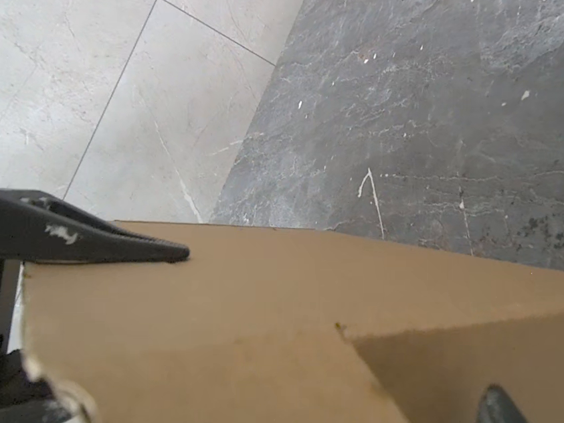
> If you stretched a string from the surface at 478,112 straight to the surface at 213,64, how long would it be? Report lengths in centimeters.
My estimate is 53.3 centimeters.
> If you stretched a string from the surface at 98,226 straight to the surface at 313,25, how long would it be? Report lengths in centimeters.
My estimate is 48.6 centimeters.
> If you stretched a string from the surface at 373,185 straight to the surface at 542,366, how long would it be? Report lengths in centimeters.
My estimate is 26.9 centimeters.
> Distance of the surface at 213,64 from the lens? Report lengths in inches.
The depth is 29.0 inches.
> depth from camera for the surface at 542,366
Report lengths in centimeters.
It's roughly 11.1 centimeters from the lens.
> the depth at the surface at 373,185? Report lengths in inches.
I'd estimate 14.7 inches.
